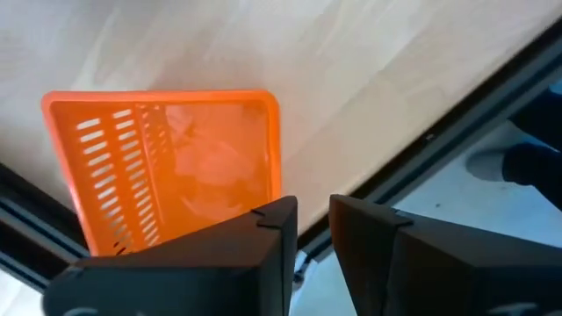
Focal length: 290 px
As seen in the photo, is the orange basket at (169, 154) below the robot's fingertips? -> no
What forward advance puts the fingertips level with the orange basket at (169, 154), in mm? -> approx. 130 mm
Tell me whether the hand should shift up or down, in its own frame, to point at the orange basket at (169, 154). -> down
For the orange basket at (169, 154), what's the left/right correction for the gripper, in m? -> left by 0.107 m
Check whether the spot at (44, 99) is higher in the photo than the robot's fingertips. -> yes
